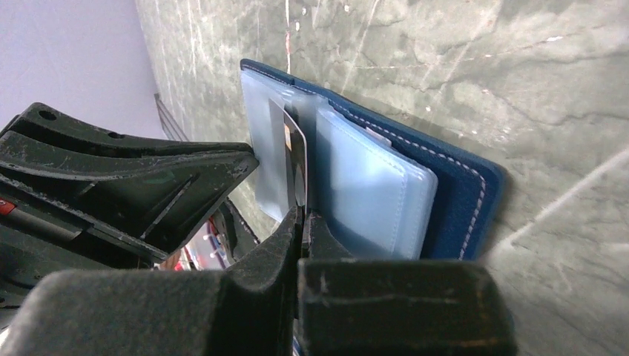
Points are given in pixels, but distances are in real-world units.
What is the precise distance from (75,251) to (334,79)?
158mm

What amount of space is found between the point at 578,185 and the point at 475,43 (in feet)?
0.132

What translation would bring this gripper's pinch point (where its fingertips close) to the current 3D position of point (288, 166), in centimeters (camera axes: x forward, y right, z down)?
(2.0, -1.1, -2.4)

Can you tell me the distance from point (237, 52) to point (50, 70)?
48.7 cm

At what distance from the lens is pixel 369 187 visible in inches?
4.61

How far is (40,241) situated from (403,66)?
0.600 ft

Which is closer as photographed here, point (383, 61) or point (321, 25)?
point (383, 61)

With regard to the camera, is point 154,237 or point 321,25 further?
point 154,237

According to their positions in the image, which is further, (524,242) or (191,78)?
(191,78)

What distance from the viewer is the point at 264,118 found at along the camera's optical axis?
180 mm

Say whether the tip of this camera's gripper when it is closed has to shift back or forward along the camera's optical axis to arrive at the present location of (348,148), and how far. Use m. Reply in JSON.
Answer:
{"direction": "back", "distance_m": 0.027}

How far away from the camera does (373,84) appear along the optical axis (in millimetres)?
113

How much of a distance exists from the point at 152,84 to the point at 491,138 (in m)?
0.652

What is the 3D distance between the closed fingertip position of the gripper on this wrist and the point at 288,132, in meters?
0.042

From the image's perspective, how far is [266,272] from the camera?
7.7 cm

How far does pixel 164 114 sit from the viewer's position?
1.921ft

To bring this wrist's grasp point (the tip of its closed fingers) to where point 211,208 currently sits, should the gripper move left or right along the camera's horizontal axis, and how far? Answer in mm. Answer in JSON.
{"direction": "left", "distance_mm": 63}

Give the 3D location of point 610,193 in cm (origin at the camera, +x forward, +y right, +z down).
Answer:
(6.5, 5.9, 0.4)

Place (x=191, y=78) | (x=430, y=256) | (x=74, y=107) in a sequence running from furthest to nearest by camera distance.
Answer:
(x=74, y=107) > (x=191, y=78) > (x=430, y=256)

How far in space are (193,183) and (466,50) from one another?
0.162 meters

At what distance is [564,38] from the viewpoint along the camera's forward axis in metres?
0.064

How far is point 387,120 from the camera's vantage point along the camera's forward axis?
110 mm

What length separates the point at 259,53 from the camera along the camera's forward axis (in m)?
0.183

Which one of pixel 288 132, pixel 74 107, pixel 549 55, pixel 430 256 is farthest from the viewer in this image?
pixel 74 107

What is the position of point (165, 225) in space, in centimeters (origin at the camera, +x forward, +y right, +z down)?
(19.7, -9.5, 3.0)

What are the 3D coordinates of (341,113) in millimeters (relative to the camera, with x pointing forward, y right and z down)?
(128, 8, -25)

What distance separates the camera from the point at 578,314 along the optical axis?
77 mm
